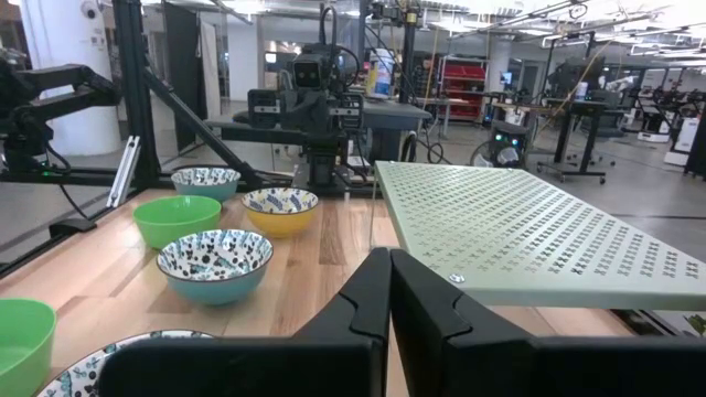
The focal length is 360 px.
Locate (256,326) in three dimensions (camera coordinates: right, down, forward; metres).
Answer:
(-0.099, 0.128, 0.366)

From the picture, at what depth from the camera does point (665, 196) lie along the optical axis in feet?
12.188

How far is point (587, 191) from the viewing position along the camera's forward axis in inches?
148.49

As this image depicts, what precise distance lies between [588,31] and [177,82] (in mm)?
4532

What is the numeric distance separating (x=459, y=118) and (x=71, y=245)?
4240 mm

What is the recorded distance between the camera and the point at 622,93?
4114mm

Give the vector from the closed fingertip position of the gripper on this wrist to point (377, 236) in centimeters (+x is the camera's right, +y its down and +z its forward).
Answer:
(3.1, 3.9, 48.4)

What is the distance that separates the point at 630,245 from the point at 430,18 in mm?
4413

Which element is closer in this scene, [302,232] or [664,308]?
[664,308]

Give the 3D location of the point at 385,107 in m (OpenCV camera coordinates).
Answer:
(0.119, -0.343, 1.302)

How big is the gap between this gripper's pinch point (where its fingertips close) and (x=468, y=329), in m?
0.050

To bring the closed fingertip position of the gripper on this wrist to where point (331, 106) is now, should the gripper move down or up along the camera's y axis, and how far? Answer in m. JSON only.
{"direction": "up", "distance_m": 0.170}

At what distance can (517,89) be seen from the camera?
13.425ft

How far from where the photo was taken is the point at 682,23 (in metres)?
4.015

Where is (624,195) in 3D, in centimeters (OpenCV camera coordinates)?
(282.5, -6.3, 367.8)

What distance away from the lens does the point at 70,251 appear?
479 mm

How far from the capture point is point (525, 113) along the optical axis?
3896 millimetres

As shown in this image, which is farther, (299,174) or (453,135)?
(453,135)

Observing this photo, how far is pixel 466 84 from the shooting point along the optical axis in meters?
4.161

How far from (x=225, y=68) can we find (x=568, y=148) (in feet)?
13.937

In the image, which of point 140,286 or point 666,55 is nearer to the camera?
point 140,286

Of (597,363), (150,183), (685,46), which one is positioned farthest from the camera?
(685,46)

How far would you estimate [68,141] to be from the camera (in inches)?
138.14

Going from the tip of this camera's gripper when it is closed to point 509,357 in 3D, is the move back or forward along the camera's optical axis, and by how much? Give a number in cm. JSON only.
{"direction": "back", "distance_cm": 6.9}

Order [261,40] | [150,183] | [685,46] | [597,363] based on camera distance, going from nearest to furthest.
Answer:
1. [597,363]
2. [150,183]
3. [261,40]
4. [685,46]

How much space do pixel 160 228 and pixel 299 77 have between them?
307 millimetres

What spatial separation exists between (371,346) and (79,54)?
4.549 m
